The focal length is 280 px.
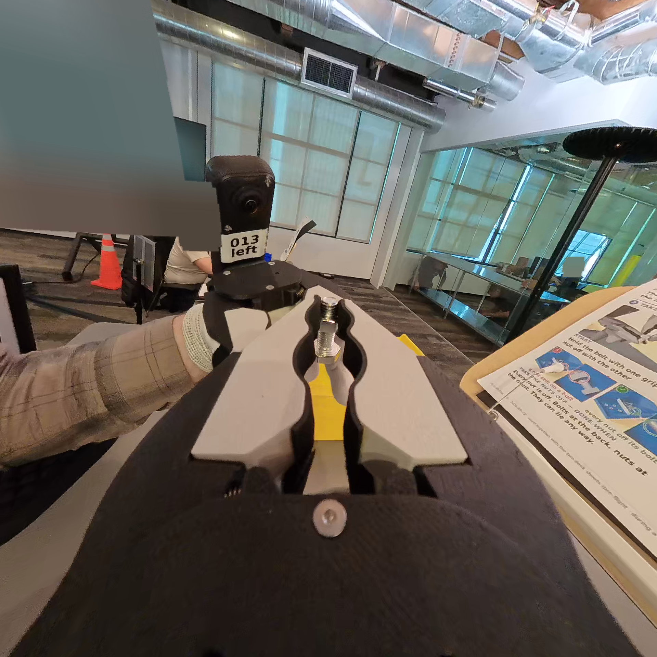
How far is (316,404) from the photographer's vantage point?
1.243 feet

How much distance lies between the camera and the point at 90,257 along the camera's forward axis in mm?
3853

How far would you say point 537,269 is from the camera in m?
4.050

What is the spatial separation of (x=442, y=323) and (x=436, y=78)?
10.015 ft

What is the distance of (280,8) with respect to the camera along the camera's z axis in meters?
2.271

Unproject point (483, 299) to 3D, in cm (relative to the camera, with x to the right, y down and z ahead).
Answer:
(262.5, -48.4, 467.3)

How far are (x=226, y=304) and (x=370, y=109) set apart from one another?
503.1cm

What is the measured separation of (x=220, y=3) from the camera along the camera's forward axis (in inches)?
129.55

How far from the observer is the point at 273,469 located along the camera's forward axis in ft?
0.227

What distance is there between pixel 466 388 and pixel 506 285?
3.999 m

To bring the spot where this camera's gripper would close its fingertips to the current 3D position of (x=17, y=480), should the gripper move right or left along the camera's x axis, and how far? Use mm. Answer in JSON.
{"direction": "left", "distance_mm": 318}

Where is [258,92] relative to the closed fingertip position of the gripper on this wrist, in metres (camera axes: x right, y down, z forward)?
(-1.034, -3.492, 3.939)

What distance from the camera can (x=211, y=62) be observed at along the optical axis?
377.3 cm

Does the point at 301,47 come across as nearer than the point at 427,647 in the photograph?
No

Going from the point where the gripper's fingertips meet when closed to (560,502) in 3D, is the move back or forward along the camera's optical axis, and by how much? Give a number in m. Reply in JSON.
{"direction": "forward", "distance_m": 0.058}

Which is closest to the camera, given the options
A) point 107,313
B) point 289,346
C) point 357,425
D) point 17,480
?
point 357,425

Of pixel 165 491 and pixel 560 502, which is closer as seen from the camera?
pixel 165 491

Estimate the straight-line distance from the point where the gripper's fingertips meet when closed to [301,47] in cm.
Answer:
510.5

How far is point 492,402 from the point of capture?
0.298 m

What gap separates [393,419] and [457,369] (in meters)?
3.429

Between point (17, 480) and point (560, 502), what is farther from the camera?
point (17, 480)

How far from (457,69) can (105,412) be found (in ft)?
12.448

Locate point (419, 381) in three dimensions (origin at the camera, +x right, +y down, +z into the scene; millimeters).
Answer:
(28, 16, 84)

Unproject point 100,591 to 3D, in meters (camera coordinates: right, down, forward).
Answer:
(-0.034, 0.039, 0.041)

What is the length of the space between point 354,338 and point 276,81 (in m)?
5.465

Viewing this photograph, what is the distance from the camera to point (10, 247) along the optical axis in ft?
11.880

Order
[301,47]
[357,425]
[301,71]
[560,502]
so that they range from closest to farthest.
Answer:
[357,425] → [560,502] → [301,71] → [301,47]
